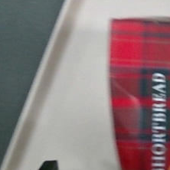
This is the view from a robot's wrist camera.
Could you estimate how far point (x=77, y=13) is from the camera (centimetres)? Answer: Maybe 22.1 cm.
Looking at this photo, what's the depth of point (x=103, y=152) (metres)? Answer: 0.225 m or so.
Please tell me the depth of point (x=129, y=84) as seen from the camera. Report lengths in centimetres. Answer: Around 12.0 cm.
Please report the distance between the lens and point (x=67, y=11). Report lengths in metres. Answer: Roughly 0.217 m from the viewpoint.
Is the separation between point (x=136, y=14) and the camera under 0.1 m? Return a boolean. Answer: false
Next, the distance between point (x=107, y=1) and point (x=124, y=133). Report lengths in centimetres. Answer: Straight line: 12.4 cm.
